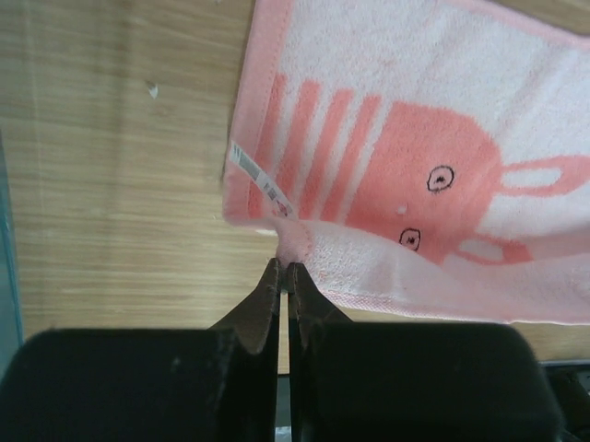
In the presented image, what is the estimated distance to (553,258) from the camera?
30.0cm

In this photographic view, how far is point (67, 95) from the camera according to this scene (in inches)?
6.73

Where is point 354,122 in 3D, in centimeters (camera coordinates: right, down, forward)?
(3.4, -5.7, 20.7)

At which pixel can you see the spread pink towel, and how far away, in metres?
(416,83), 0.199 metres

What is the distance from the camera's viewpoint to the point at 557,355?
46.3cm

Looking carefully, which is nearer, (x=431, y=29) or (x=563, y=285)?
(x=431, y=29)

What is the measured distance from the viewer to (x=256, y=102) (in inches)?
7.47

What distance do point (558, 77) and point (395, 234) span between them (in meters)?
0.137

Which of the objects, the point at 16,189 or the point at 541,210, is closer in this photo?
the point at 16,189

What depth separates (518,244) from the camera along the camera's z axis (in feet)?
0.981

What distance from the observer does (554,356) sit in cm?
46.1

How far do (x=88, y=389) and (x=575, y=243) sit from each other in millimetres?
373

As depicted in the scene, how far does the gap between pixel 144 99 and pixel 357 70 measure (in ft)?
0.360

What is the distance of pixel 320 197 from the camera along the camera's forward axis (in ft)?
0.773

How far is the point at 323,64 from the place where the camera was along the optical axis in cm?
18.4

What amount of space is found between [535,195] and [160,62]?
0.885ft

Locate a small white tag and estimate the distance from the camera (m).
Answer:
(260, 183), 0.217 m

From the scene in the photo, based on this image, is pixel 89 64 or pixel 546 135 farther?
pixel 546 135

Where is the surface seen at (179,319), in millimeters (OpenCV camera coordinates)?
(-92, 76, 285)
